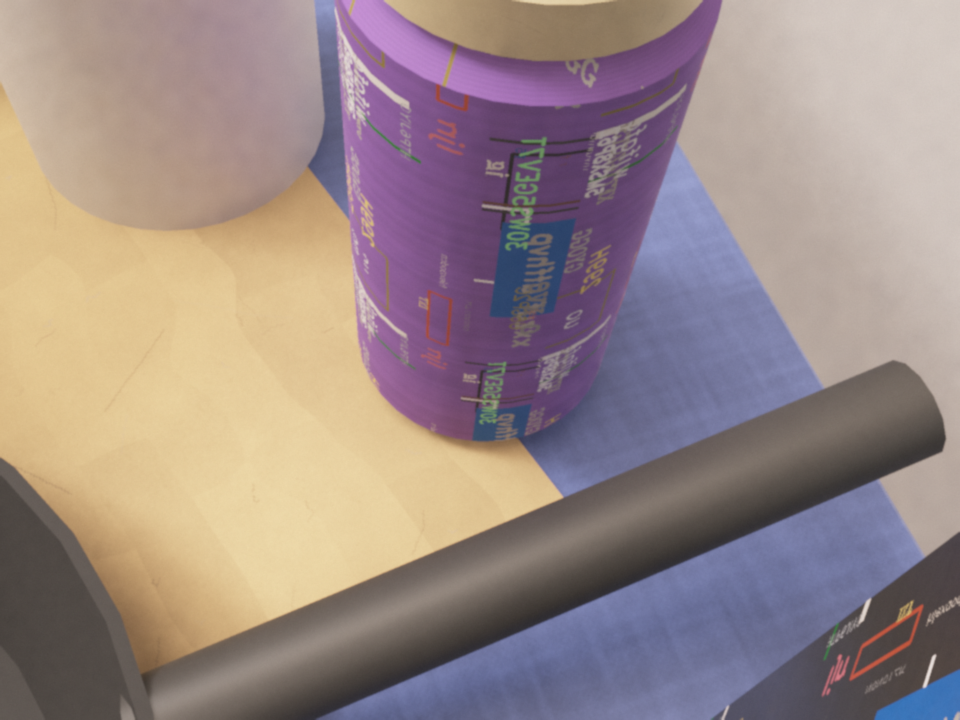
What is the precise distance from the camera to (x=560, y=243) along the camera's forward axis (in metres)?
0.199

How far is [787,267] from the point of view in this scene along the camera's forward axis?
0.882m

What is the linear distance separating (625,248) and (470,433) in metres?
0.075

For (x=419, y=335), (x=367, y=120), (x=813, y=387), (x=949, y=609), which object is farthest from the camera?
(x=813, y=387)

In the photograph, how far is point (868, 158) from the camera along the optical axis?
73.9 cm

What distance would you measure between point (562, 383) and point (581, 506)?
0.055 metres

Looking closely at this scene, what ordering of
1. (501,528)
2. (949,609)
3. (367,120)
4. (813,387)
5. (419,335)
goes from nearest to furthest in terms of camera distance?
1. (949,609)
2. (367,120)
3. (501,528)
4. (419,335)
5. (813,387)

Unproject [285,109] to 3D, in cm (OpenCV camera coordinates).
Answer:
(-5.6, -7.2, 29.3)

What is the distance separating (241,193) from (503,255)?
0.430ft

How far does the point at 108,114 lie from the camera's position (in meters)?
0.264

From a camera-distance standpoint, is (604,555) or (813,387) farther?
(813,387)

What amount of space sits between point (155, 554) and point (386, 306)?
0.290 feet

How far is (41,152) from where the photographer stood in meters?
0.295

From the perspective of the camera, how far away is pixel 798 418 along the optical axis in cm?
20.9

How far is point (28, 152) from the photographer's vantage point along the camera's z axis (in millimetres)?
318

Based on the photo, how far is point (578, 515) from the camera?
0.205 m

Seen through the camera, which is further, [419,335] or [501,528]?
[419,335]

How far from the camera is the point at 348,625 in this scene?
0.654 feet

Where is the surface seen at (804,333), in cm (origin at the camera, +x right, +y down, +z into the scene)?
(28.0, -2.3, 88.5)

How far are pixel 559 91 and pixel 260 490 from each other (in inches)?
5.78

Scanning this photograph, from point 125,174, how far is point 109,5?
0.060m

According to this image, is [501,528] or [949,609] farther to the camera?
[501,528]

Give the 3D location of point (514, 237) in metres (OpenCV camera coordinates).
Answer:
(0.007, -0.023, 0.195)
